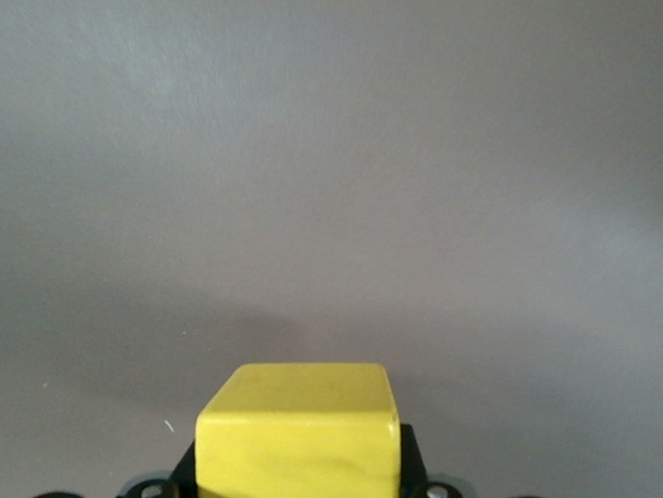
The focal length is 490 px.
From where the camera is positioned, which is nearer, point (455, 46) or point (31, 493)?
point (455, 46)

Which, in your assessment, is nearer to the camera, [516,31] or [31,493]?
[516,31]

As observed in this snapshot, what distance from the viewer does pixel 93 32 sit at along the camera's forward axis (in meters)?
0.214

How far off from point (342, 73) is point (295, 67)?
0.020 meters

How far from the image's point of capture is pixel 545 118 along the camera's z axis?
0.691 feet

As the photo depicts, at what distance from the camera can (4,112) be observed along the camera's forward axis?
0.218 metres

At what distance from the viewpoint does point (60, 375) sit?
22.6cm

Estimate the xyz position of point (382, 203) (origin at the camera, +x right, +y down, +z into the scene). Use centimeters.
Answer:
(2.2, -1.9, 21.6)

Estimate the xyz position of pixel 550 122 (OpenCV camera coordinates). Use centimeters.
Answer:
(9.4, -5.4, 21.1)

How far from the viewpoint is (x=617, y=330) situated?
0.217 m

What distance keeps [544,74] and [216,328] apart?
0.592 feet

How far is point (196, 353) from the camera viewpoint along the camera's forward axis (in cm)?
22.3

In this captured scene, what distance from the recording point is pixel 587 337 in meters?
0.217

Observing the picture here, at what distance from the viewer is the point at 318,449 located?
117 millimetres

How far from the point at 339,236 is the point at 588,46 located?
133 millimetres

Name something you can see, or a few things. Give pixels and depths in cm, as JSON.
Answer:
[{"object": "yellow block", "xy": [296, 468], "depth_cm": 11.7}]

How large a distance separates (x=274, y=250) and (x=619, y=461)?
0.617ft
